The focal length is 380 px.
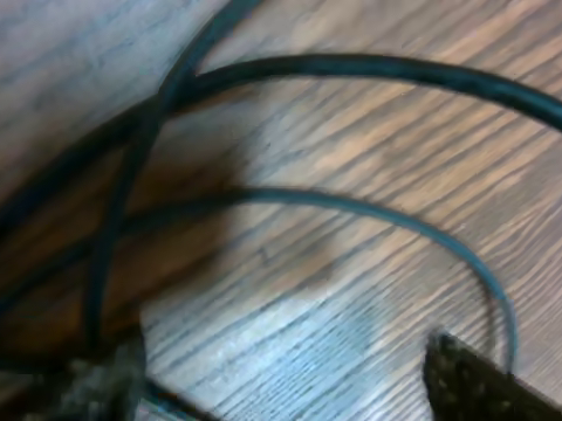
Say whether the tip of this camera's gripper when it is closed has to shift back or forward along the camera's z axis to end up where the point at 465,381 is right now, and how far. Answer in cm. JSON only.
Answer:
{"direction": "back", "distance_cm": 2.5}

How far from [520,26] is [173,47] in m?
0.108

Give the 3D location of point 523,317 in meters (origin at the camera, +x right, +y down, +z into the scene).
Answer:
(0.096, 0.043, 0.147)

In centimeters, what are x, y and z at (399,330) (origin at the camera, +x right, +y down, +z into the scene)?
(4.0, 4.0, 12.7)

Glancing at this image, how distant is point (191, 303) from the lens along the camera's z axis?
0.330 feet

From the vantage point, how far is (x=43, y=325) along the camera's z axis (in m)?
0.089

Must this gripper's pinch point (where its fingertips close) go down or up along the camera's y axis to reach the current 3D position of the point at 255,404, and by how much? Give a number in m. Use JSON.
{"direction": "down", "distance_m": 0.024}

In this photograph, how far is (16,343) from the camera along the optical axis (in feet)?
0.289

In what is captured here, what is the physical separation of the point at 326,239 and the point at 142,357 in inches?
2.23

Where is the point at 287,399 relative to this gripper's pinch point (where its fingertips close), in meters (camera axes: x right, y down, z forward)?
(0.001, 0.024, 0.021)

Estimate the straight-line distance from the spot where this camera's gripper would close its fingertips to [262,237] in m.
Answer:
0.029

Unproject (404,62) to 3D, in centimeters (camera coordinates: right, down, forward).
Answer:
(3.5, -4.2, 10.7)

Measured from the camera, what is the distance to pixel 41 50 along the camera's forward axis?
79 mm

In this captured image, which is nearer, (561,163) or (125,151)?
(125,151)

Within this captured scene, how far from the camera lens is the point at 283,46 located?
0.096 metres

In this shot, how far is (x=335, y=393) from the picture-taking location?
123mm

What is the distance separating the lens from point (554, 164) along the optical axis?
0.447 ft

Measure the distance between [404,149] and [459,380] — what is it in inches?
2.58

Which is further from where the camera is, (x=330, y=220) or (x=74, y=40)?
(x=330, y=220)

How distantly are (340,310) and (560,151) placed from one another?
3.98 inches

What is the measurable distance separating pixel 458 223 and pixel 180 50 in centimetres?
10.0

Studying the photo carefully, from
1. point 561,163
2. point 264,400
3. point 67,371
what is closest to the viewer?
point 67,371

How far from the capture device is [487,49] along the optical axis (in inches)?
4.58

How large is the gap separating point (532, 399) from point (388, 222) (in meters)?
0.064

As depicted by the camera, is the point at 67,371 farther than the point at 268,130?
No

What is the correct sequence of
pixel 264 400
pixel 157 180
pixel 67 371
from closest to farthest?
pixel 67 371 → pixel 157 180 → pixel 264 400

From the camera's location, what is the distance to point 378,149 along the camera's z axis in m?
0.110
